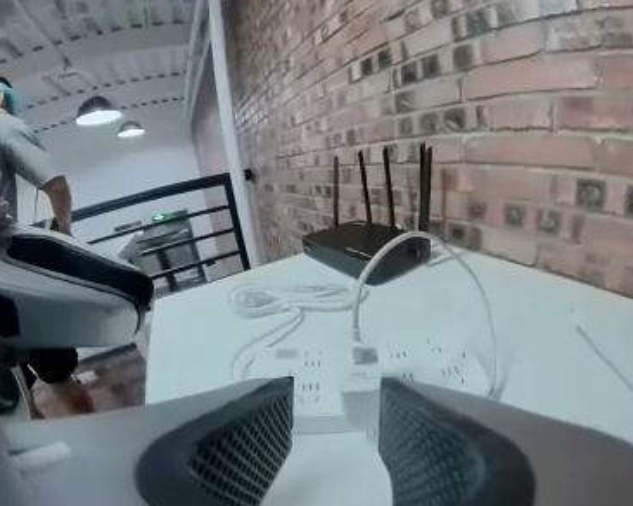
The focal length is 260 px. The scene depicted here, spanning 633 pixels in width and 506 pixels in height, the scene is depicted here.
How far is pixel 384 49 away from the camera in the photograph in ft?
1.72

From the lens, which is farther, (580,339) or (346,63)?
(346,63)

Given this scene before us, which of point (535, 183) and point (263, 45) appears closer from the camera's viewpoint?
point (535, 183)

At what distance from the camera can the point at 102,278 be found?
6.02 inches

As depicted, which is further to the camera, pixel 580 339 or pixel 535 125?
pixel 535 125

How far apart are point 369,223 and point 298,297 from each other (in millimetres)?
306

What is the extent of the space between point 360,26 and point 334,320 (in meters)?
0.73

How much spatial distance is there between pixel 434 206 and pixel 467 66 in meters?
0.30

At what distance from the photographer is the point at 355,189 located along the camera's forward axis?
31.46 inches

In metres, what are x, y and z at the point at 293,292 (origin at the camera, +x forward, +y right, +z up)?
(0.434, -0.039, -0.066)

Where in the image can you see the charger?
(357, 368)

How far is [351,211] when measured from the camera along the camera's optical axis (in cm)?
85.0

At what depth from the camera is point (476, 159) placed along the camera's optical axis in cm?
42.6

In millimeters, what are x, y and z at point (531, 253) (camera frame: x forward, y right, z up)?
(374, 379, 0)

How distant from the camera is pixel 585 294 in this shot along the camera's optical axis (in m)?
0.27

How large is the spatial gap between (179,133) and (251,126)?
3.95 metres

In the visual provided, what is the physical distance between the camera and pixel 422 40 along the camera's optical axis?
43.1 cm

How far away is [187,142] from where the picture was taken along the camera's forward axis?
4.60 metres

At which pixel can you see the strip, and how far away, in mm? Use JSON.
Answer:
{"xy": [441, 368], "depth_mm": 207}
